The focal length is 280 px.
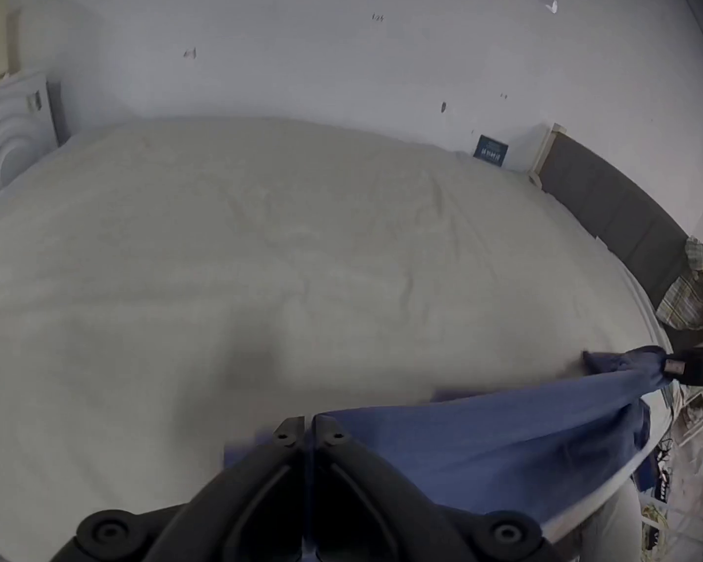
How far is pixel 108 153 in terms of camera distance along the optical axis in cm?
47.2

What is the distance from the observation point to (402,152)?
2.700 ft

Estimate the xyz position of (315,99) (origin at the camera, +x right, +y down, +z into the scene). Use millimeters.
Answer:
(-108, -676, 899)

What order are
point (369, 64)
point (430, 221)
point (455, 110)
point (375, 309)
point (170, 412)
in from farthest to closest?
point (455, 110)
point (369, 64)
point (430, 221)
point (375, 309)
point (170, 412)

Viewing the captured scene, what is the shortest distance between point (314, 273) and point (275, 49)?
0.927 metres

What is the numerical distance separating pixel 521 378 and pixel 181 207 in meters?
0.528

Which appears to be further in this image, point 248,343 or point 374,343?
point 374,343

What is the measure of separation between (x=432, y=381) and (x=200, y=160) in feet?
1.877

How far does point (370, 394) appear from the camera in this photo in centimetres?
24.3

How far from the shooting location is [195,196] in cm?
38.8

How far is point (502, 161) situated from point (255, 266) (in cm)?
134.0

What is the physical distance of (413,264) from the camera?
1.293 feet

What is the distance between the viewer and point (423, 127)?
1036mm

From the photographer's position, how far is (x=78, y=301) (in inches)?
8.13

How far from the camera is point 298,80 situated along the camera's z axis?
0.837 metres

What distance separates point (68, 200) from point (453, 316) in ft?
2.196

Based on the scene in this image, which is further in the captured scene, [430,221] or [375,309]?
[430,221]

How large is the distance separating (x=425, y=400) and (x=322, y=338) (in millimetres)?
120

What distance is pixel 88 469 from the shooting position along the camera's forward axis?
4.48 inches

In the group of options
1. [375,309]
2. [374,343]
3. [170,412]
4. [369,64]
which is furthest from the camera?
[369,64]

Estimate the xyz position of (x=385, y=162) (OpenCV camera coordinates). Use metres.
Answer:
(0.095, -0.309, 0.695)

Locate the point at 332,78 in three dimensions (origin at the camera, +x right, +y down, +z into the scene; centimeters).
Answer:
(-4.0, -73.8, 85.5)

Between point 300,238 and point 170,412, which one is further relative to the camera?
point 300,238
